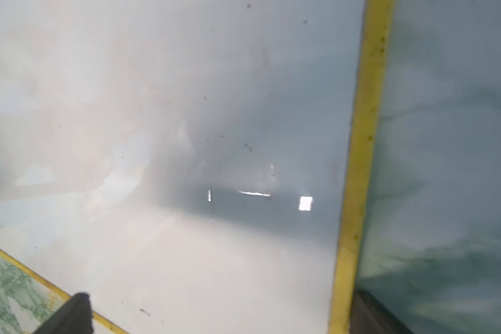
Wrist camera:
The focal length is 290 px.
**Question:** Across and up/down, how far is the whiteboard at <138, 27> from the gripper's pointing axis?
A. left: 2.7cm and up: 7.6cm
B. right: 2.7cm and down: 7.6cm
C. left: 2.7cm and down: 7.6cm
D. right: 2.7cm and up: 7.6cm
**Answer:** A

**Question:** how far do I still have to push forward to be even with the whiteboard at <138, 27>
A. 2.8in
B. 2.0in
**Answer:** B

